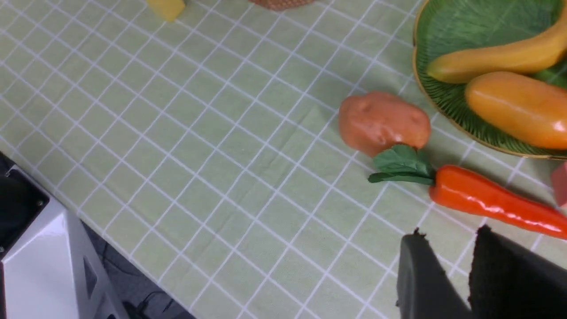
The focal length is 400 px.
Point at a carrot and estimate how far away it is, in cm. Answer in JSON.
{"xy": [463, 191], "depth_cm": 37.9}
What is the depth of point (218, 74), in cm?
52.5
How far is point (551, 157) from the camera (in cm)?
37.4
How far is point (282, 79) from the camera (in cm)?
50.2
